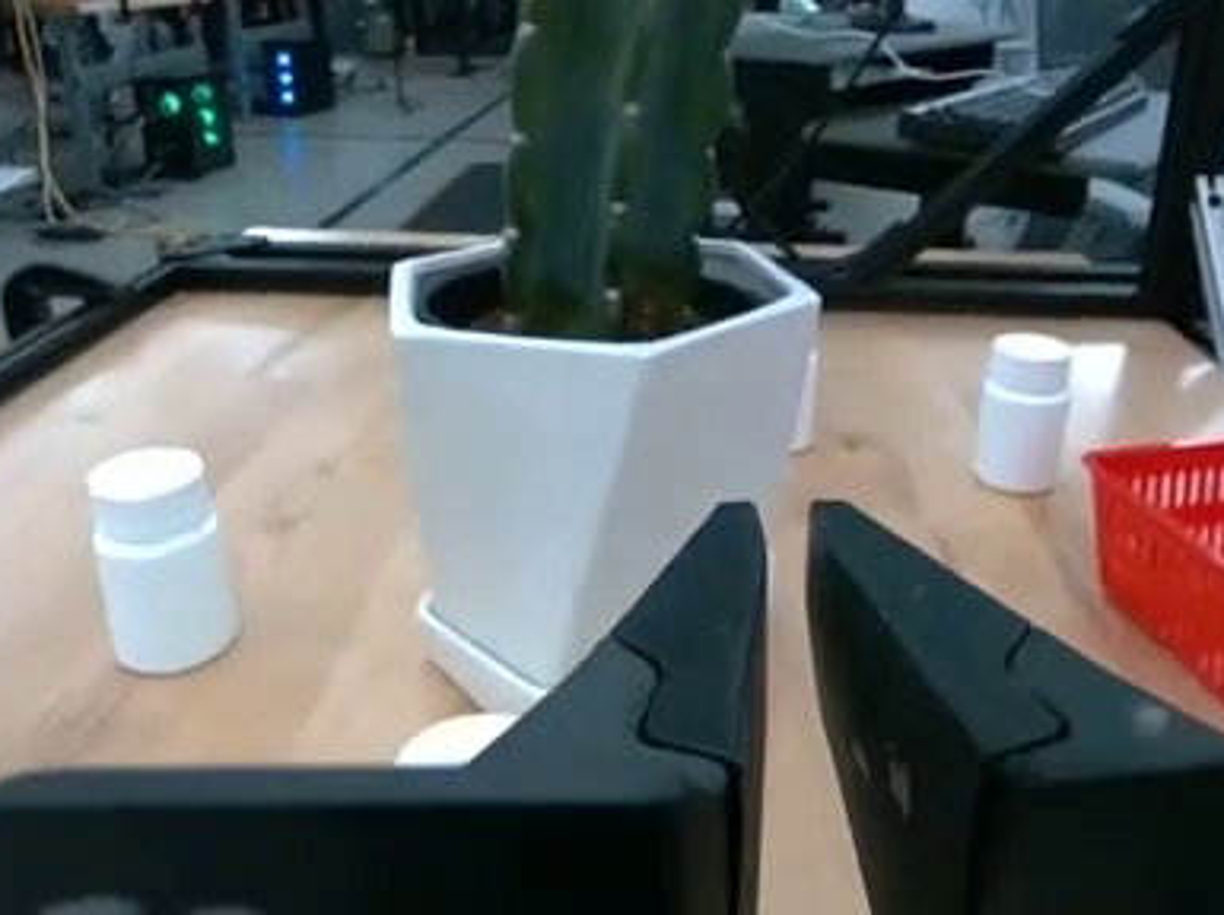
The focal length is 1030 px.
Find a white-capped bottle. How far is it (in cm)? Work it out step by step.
Position in the image: (160, 551)
Endpoints: (144, 449), (181, 671)
Apparent size = sqrt((181 - 144)**2 + (671 - 449)**2) = 225 px
Physical size ~ 7.9 cm
Distance from the camera = focal length * physical size / apparent size = 1030 * 7.9 / 225 = 36.2 cm
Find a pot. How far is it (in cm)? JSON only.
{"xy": [580, 443], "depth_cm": 28.7}
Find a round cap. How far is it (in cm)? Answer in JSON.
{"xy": [147, 487], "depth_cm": 34.3}
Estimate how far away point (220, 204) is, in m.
3.48
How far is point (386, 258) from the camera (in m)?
0.79
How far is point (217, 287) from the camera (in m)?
0.76
